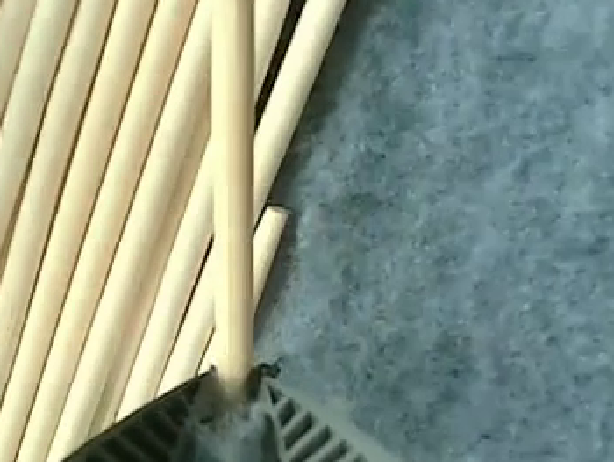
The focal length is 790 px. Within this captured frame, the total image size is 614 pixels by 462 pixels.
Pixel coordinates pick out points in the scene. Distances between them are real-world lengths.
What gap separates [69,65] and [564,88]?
81 millimetres

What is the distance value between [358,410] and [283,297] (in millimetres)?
26

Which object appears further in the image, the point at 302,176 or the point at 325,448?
the point at 302,176

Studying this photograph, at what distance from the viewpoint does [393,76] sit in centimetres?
13.3

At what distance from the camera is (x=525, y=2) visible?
12.9cm

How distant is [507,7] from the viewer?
129mm

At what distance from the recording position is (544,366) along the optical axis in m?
0.14

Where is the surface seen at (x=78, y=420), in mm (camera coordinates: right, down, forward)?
(-43, 36, 146)

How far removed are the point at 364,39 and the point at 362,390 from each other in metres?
0.06

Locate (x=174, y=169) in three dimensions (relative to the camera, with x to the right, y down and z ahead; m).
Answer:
(-0.023, -0.011, 0.135)

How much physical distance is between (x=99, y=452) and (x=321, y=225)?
56mm

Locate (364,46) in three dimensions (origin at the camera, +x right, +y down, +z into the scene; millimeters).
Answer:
(9, -30, 132)

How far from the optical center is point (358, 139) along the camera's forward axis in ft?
0.45

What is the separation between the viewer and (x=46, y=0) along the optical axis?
5.17 inches

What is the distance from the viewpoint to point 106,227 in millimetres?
138

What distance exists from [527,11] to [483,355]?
2.31 inches

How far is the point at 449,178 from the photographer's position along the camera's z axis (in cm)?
13.6

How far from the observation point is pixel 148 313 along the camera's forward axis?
5.62 inches

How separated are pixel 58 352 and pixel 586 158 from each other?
9.8 centimetres
